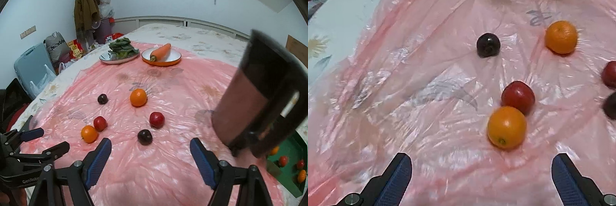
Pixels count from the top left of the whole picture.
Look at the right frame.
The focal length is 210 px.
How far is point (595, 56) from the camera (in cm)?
24.9
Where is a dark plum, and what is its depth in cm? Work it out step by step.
Pixel: (488, 45)
Edges: (486, 32), (489, 56)
Span in pixels = √((489 − 486)² + (56 − 32)²) = 24 px
True span ≈ 2.9 cm
Depth = focal length × true span / span in pixels = 210 × 2.9 / 24 = 25.4 cm
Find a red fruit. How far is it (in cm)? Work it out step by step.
Pixel: (518, 97)
Edges: (503, 90), (534, 103)
Span in pixels = √((534 − 503)² + (103 − 90)²) = 34 px
True span ≈ 3.4 cm
Depth = focal length × true span / span in pixels = 210 × 3.4 / 34 = 21.0 cm
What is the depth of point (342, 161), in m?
0.165
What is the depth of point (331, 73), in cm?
22.4
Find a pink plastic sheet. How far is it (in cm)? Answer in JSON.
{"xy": [417, 60], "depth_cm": 23.4}
